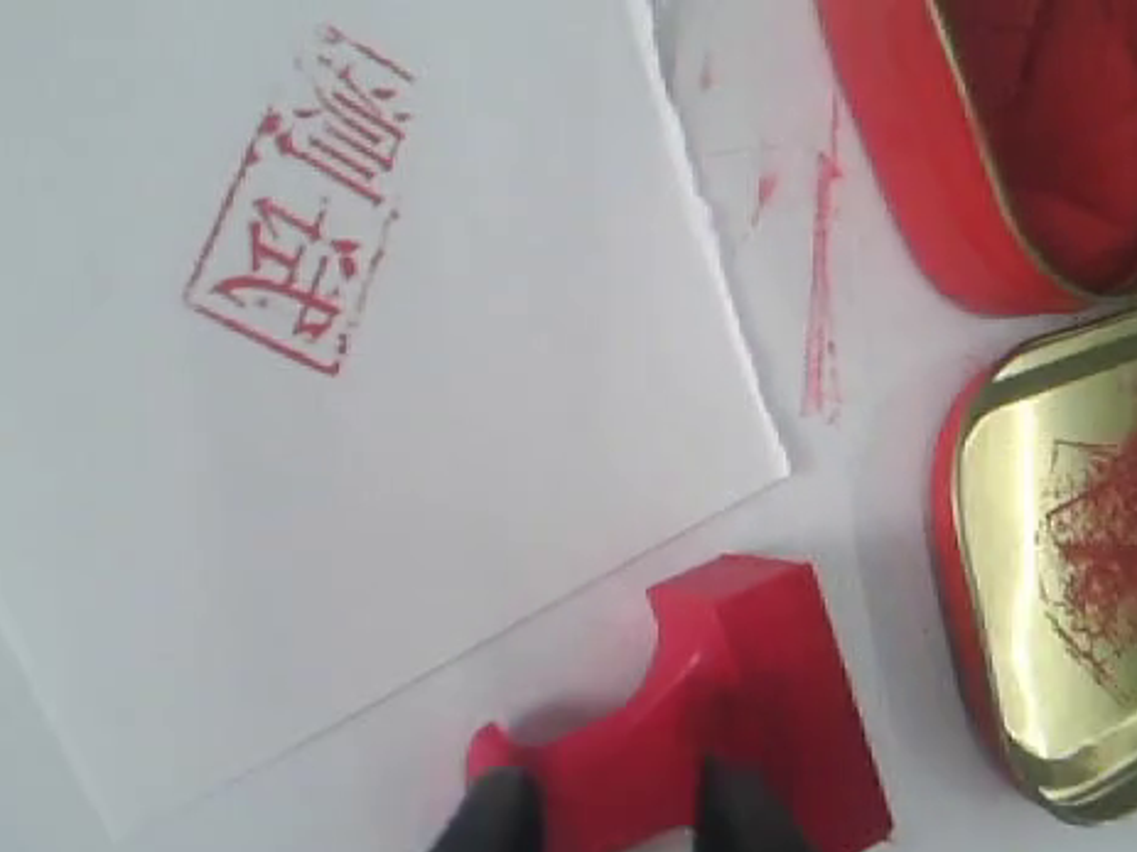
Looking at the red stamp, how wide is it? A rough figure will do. roughly 0.02 m
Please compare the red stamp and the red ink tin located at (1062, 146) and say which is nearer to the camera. the red stamp
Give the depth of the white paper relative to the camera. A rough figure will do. roughly 0.14 m
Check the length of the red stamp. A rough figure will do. roughly 0.04 m
